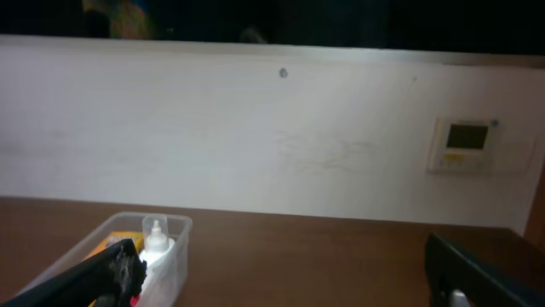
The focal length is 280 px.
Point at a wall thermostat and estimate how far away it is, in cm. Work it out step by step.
Pixel: (464, 141)
Edges: (431, 144), (493, 145)
Size in pixels = √((493 − 431)² + (145 − 144)²) = 62 px
Real size ≈ 13.4 cm
Depth = focal length × real size ÷ size in pixels = 280 × 13.4 ÷ 62 = 60.5 cm
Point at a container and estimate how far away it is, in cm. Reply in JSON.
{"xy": [171, 278], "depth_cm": 37.9}
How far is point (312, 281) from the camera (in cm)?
46.1
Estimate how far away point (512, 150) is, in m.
0.605
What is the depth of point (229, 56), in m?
0.590
